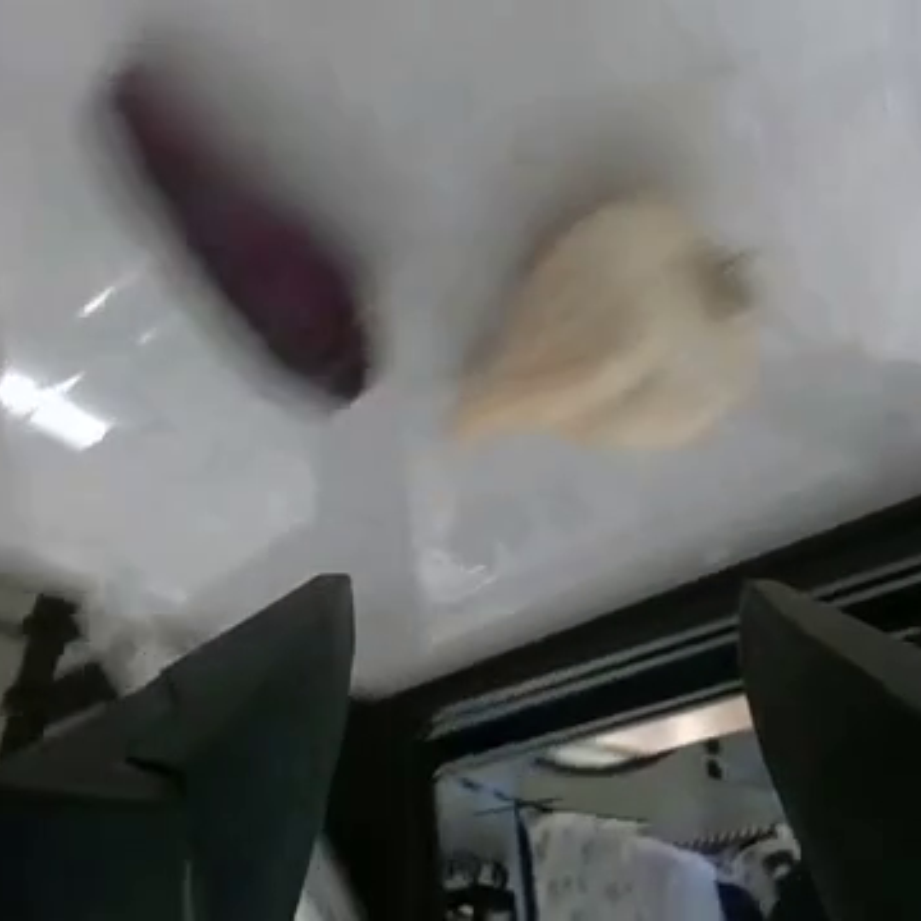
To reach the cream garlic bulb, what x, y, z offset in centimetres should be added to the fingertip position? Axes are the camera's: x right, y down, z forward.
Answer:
(1.1, -3.9, 1.6)
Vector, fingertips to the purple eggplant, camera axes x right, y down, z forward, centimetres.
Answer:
(-4.6, -5.3, 2.1)
